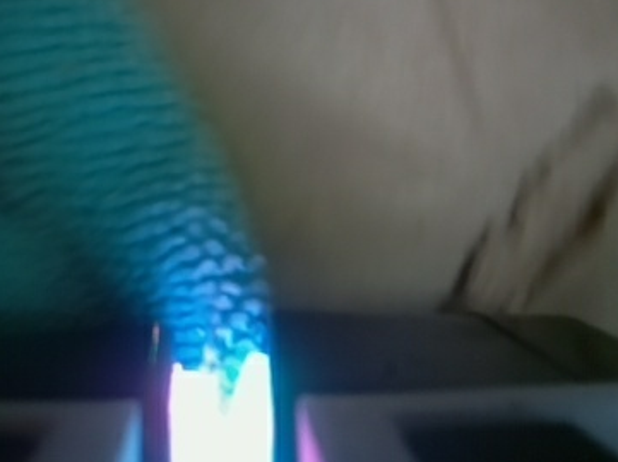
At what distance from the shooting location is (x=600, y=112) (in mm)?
76

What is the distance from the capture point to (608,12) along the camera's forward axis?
2.93 inches

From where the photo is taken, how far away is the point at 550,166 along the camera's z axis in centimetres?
7.6

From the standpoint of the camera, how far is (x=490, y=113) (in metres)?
0.075

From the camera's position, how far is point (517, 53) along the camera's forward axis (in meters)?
0.074

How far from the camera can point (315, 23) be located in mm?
72
